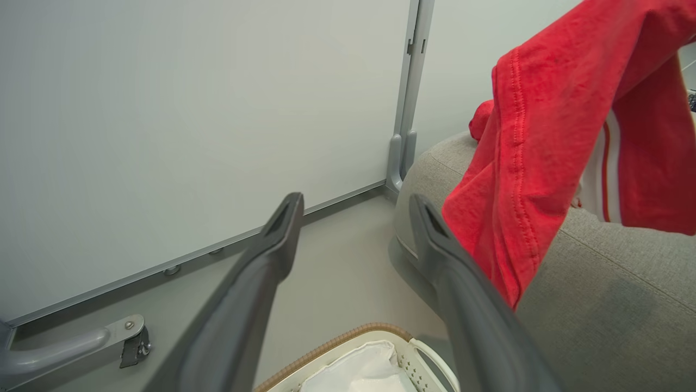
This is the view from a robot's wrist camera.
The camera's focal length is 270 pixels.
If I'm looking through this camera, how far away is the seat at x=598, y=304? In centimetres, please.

30.9

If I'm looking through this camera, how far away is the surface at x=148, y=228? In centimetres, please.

51.2

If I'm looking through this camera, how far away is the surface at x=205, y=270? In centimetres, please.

64.6

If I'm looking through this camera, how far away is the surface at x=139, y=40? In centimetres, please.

37.4

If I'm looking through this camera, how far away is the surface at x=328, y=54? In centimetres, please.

56.1

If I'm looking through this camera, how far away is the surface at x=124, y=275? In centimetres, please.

52.6

